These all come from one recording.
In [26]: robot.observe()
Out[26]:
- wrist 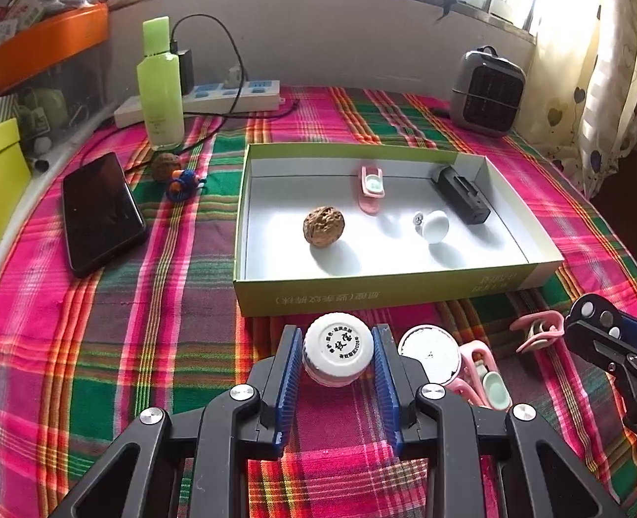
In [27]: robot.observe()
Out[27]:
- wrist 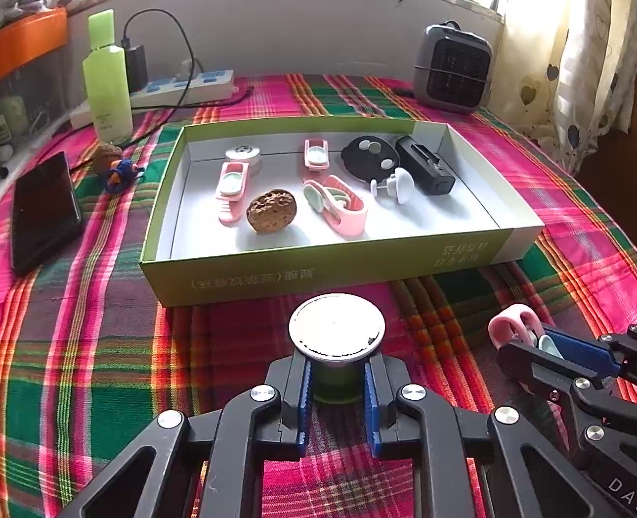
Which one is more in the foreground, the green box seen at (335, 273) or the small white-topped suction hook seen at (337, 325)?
the small white-topped suction hook
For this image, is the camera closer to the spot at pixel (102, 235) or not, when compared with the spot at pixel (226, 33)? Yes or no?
yes
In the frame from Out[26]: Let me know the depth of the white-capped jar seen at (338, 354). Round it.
11 cm
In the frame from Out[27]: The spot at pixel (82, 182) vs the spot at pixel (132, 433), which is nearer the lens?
the spot at pixel (132, 433)
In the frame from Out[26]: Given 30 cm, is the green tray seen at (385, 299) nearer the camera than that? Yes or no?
yes
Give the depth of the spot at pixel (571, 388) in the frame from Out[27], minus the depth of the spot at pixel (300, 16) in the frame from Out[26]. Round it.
-35 cm
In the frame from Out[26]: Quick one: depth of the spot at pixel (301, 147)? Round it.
25 cm
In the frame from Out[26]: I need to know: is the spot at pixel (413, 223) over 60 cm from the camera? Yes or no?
no
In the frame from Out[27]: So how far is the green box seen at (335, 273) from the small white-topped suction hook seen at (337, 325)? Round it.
5 cm
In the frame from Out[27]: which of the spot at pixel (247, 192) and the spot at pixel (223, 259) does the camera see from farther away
the spot at pixel (247, 192)
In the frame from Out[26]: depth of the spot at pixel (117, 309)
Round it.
17 cm
